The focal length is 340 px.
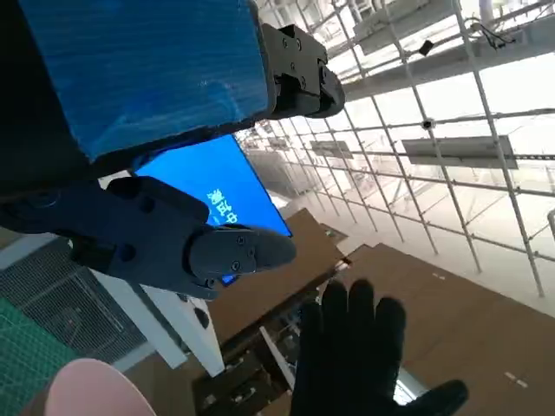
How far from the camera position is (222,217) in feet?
3.406

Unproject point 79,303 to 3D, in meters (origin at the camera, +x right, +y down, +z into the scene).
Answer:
(-0.664, 0.316, 1.137)

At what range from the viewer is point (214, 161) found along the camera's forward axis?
100.8 cm

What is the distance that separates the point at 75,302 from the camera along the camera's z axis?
1130 millimetres

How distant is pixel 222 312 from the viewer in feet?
9.756

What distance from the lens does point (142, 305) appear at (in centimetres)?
102.4

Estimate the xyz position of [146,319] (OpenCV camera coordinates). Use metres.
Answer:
(-0.394, 0.333, 1.031)

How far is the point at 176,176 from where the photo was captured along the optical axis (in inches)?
37.37

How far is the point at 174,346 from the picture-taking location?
106.4 centimetres

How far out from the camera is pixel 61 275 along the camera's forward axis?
1102 millimetres

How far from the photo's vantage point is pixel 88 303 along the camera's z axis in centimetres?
114.7

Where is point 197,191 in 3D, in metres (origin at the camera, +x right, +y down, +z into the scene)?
(-0.229, -0.056, 0.987)
